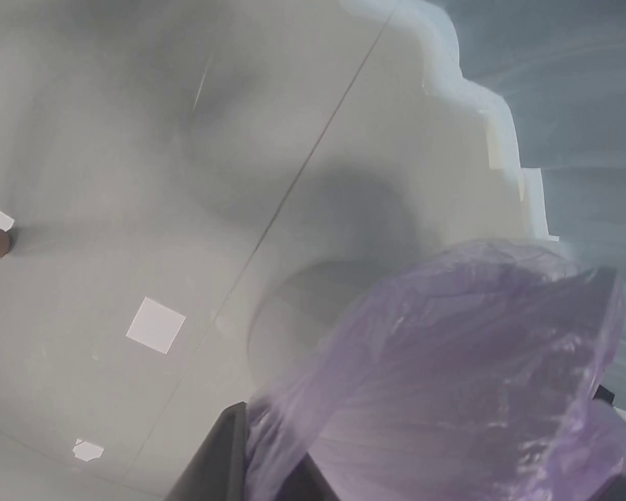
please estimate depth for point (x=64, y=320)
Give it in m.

Around 0.171 m.

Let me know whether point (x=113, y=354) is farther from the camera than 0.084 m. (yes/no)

Yes.

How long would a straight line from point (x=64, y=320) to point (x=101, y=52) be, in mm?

They're about 264 mm apart.

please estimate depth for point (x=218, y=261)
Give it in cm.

Around 24.0 cm.

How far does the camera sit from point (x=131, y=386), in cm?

It's roughly 20.4 cm from the lens.

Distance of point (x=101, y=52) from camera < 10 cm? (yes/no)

No.

